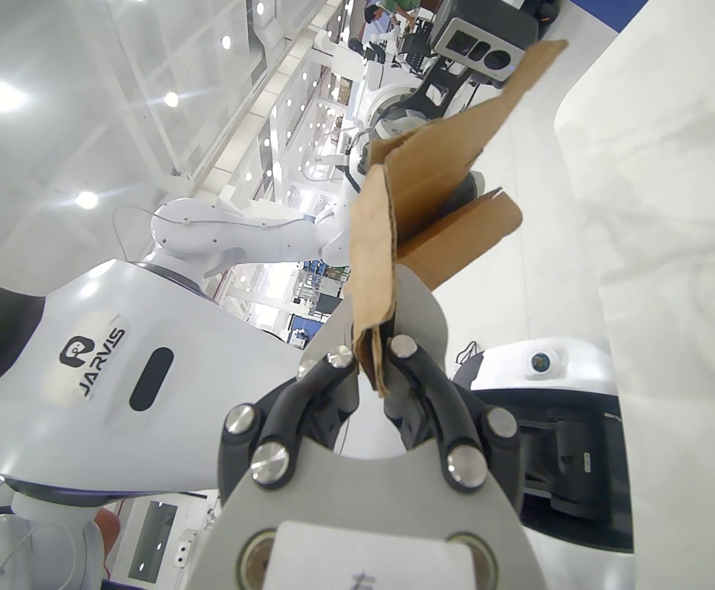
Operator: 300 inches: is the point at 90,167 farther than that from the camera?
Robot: nope
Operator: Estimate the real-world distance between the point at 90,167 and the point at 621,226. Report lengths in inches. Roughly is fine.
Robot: 196
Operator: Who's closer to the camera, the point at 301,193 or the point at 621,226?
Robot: point at 621,226
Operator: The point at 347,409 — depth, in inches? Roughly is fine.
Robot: 4
